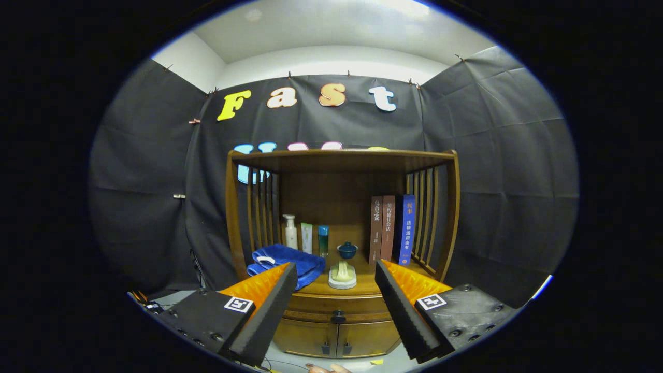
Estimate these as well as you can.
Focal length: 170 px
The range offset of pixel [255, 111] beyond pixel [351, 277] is 72.1 cm.
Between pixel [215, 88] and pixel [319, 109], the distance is 126.2 cm.
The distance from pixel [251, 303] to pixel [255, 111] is 147.3 cm.
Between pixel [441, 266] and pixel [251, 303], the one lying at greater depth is pixel [441, 266].
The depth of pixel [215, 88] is 107.9 cm.
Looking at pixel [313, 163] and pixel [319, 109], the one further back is pixel [319, 109].
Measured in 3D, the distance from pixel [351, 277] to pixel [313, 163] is 37.5 cm.
